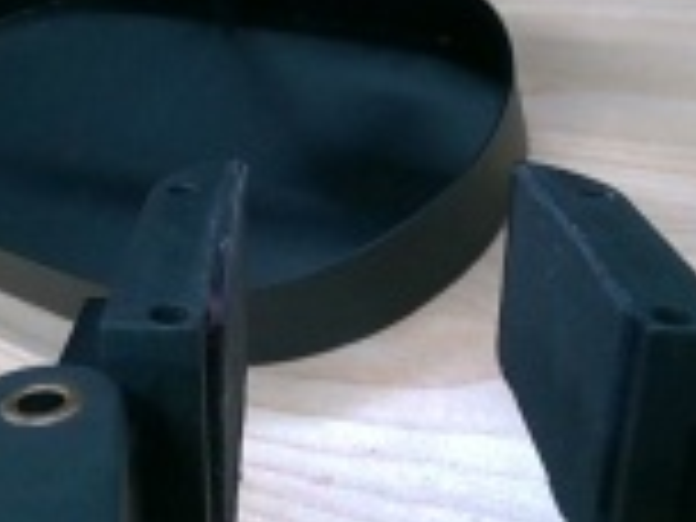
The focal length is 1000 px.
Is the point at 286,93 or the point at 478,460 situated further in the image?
the point at 286,93

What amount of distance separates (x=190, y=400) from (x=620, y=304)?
3.3 centimetres

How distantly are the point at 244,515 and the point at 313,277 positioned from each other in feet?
0.193

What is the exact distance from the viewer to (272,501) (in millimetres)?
239

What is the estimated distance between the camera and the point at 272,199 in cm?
31.2

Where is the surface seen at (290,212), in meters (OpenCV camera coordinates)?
(-0.018, -0.015, 0.305)

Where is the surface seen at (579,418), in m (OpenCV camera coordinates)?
(0.019, 0.013, 0.085)

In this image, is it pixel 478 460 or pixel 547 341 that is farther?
pixel 478 460

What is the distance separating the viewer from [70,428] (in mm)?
66

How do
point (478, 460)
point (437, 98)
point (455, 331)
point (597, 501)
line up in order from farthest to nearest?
point (437, 98) > point (455, 331) > point (478, 460) > point (597, 501)

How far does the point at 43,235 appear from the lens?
328 millimetres

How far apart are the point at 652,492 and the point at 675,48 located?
262mm

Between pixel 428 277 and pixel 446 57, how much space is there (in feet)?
0.346

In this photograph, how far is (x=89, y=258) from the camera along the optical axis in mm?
315

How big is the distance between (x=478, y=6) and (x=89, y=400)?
0.853ft

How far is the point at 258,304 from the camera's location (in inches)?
9.75

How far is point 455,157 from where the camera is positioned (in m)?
0.302

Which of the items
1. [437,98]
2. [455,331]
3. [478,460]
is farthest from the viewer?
[437,98]

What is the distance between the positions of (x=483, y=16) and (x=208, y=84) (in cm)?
11.0

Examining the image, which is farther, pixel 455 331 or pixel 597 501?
pixel 455 331

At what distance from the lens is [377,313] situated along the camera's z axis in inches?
10.23

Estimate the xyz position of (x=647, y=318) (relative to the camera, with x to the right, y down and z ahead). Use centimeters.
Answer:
(2.2, 0.4, 7.5)

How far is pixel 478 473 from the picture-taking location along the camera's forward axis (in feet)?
0.756
